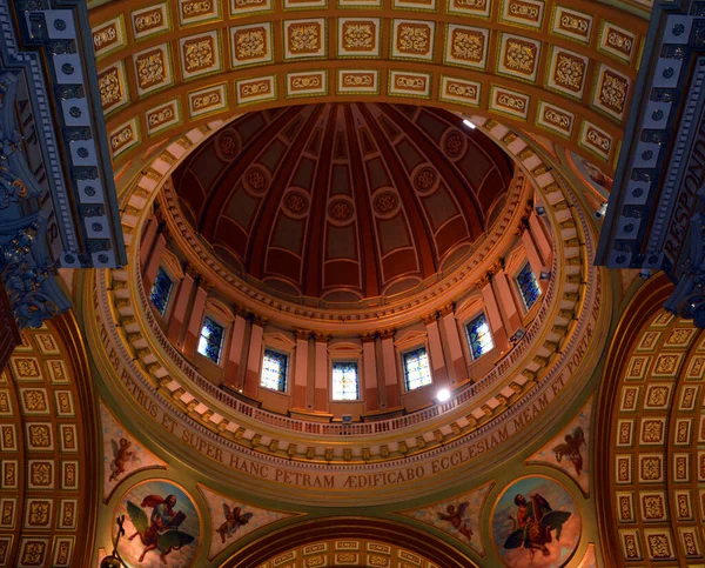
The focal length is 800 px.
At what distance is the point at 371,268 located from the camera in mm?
32406

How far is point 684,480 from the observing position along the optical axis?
811 inches

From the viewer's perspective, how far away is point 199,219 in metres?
29.6

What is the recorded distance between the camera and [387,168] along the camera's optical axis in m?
33.1

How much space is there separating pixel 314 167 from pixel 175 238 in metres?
8.74

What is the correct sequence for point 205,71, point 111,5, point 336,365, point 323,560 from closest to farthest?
1. point 111,5
2. point 205,71
3. point 323,560
4. point 336,365

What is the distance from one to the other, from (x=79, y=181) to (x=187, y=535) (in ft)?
43.8

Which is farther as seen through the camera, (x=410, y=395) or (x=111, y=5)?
(x=410, y=395)

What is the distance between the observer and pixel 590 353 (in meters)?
20.7

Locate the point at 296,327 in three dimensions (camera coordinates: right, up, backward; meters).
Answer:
(-2.07, -1.61, -29.59)

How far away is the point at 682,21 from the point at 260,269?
875 inches

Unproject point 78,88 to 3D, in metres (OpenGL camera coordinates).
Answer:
(-3.83, 2.72, -11.12)

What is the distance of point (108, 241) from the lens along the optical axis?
1250 cm

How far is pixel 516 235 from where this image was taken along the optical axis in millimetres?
26625

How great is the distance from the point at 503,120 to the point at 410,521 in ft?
40.9

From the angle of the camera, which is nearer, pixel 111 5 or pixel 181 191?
pixel 111 5

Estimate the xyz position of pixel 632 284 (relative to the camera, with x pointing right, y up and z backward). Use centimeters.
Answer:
(668, 0, -1900)

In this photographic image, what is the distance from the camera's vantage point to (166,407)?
72.4ft

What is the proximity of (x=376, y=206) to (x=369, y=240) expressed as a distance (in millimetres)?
1500

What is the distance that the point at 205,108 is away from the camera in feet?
49.2

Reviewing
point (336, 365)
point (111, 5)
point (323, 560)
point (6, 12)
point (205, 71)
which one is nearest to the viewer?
point (6, 12)

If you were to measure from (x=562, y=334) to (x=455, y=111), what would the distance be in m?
8.58

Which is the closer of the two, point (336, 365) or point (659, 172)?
point (659, 172)
